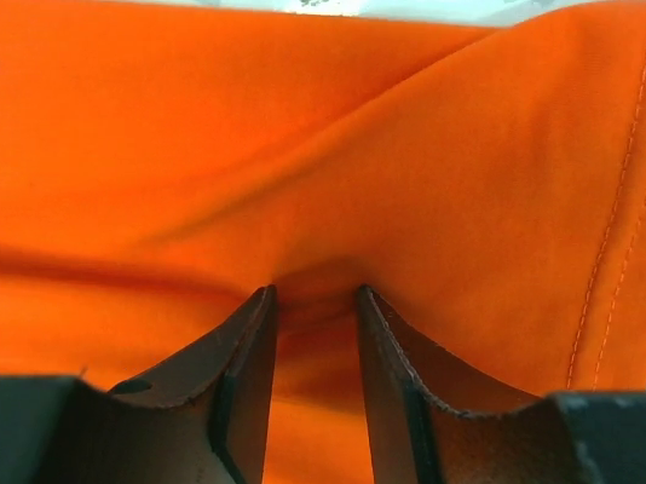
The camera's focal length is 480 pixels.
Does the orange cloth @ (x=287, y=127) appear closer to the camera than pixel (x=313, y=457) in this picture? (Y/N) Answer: Y.
